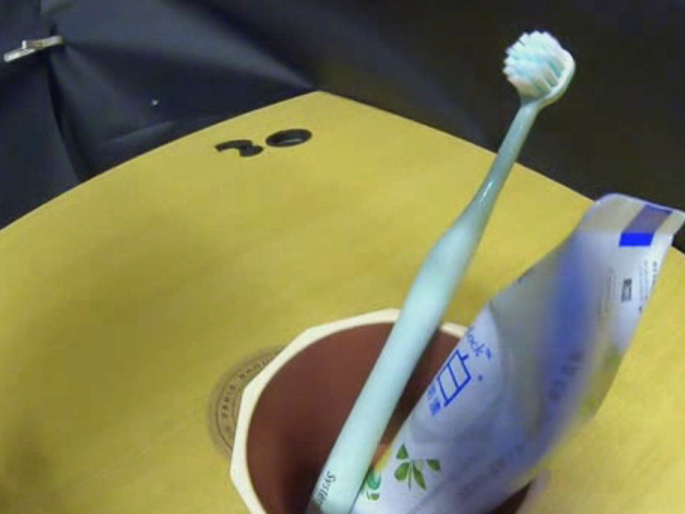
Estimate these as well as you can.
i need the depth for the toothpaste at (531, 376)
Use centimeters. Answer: It's 7.7cm away.
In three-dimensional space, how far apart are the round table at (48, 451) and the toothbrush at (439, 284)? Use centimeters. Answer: Estimated: 28.0cm.
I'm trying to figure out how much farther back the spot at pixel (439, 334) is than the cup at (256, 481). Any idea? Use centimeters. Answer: Looks like 2.4cm.
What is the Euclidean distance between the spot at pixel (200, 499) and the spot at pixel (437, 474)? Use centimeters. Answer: Around 17.8cm, point to point.
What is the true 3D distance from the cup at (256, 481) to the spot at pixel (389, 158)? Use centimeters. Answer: About 44.5cm apart.
